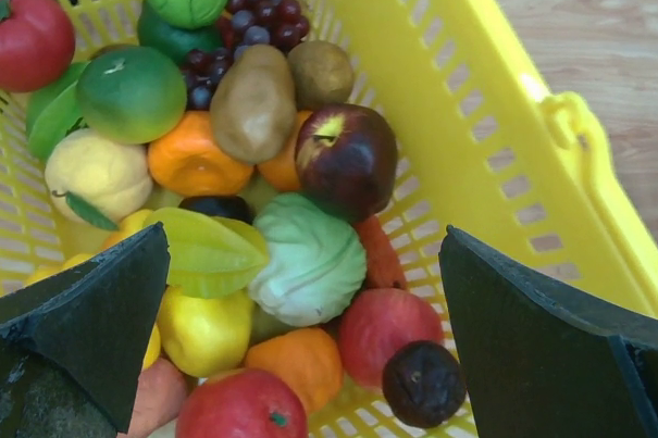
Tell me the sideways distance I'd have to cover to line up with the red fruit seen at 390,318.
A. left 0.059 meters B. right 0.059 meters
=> B
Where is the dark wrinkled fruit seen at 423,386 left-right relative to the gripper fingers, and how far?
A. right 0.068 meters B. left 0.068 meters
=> A
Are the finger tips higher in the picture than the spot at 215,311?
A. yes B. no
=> A
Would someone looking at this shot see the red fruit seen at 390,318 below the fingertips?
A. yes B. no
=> A
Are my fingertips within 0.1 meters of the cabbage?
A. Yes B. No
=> B
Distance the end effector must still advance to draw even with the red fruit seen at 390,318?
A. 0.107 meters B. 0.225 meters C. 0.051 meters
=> C
